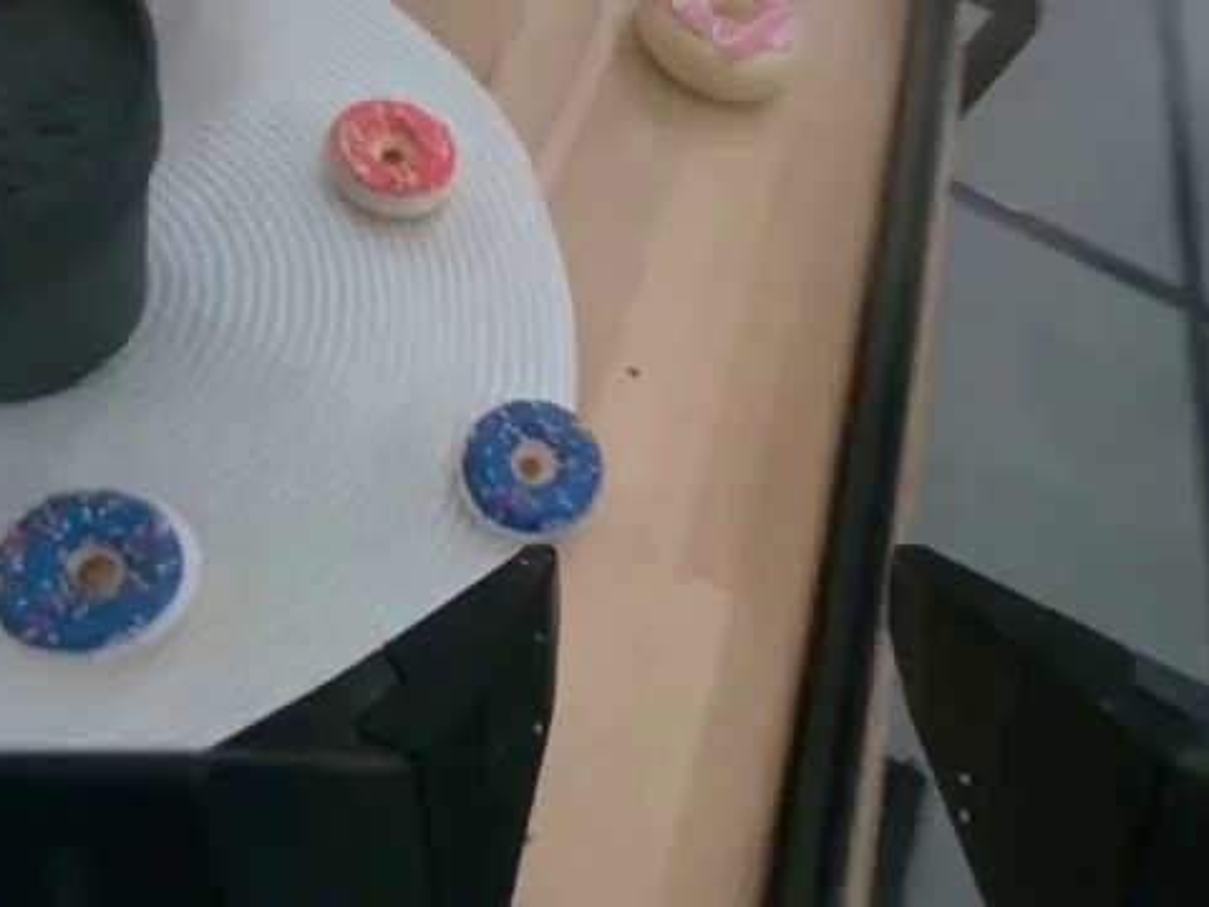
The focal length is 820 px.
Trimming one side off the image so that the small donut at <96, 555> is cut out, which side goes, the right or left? Left
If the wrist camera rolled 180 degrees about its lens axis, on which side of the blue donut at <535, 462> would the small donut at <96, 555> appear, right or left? Right
